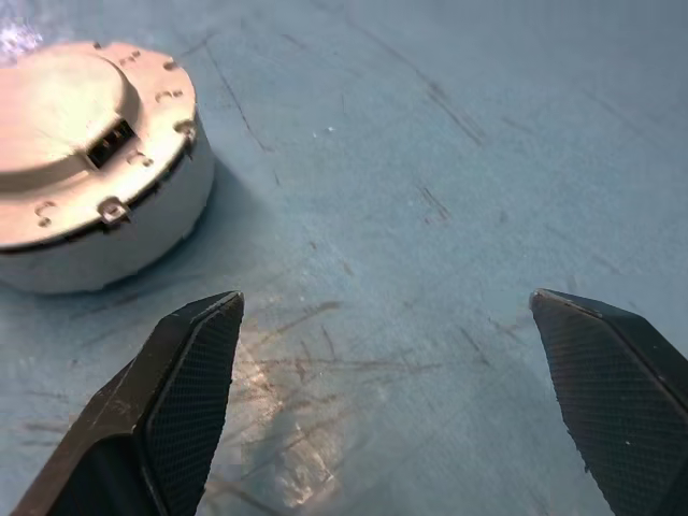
The distance from the camera to the surface at [679, 189] is 171 mm.
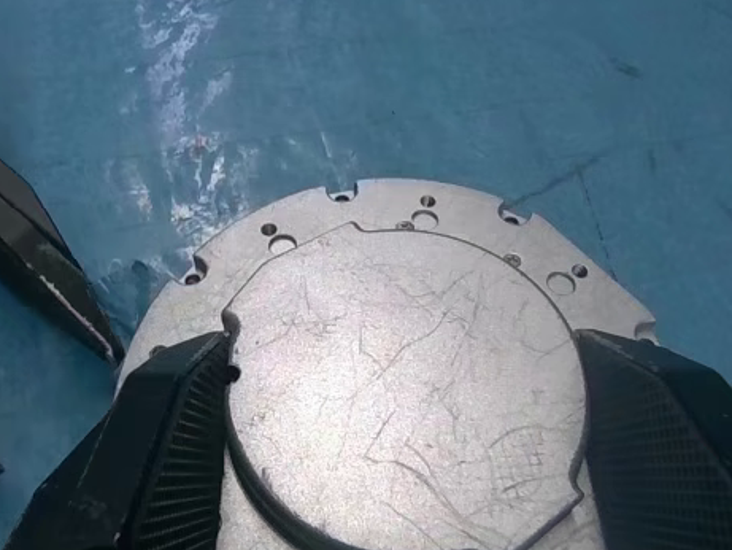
The distance from the camera to the surface at [199, 159] is 170 mm.
